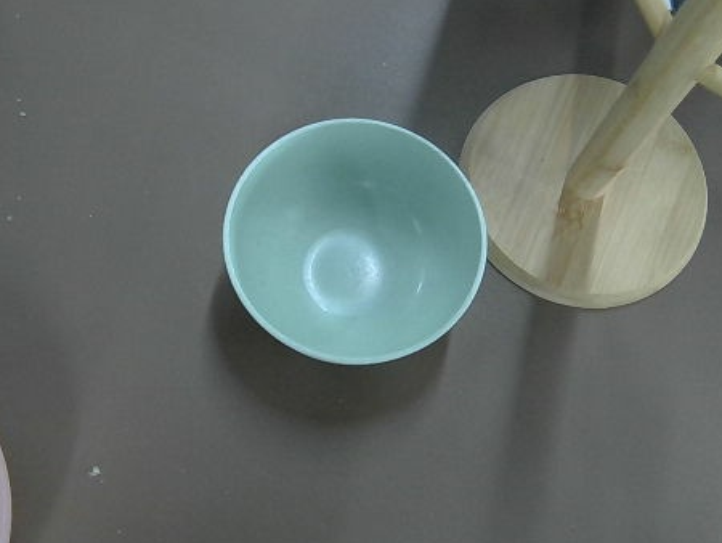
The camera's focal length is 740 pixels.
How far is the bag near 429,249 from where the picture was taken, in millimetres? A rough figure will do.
can't see any bag

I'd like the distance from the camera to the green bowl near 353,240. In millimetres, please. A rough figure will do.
428

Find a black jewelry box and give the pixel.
black jewelry box not visible

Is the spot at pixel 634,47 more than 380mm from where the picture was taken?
yep

